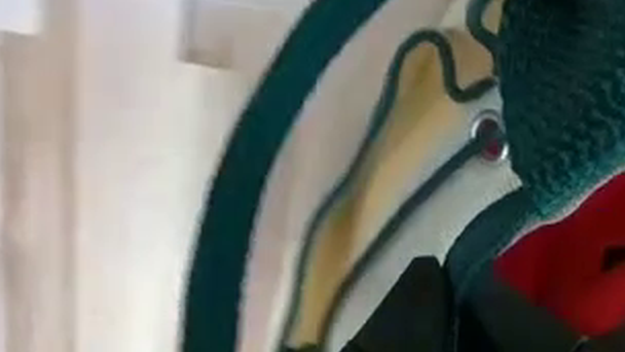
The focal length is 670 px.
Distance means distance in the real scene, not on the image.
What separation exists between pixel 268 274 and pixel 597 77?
0.18 m

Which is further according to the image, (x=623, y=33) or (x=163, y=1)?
(x=163, y=1)

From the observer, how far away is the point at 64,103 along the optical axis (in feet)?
0.76

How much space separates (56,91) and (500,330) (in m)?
0.19

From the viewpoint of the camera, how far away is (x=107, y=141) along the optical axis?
0.776ft

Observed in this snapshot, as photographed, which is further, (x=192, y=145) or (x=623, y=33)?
(x=192, y=145)

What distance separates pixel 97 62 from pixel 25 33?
0.02m

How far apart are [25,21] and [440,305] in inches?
7.39

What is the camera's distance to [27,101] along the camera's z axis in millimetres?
233

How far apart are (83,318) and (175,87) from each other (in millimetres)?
97

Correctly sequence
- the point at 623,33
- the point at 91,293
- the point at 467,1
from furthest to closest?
the point at 91,293, the point at 467,1, the point at 623,33

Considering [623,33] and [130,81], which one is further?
[130,81]

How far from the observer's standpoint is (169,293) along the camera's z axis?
0.26 meters

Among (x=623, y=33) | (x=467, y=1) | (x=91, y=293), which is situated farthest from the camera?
(x=91, y=293)

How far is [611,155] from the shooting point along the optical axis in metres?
0.08

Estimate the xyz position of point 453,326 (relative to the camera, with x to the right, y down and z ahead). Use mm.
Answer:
(19, 20, 87)

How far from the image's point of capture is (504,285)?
0.297 feet

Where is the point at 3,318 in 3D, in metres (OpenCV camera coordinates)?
(-0.113, 0.053, 0.261)

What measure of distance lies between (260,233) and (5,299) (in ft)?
0.32

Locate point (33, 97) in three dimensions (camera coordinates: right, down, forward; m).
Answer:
(-0.091, -0.026, 0.233)

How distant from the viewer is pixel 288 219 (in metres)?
0.24

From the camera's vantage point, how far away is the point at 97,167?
0.788 feet

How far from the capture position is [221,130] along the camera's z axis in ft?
0.77
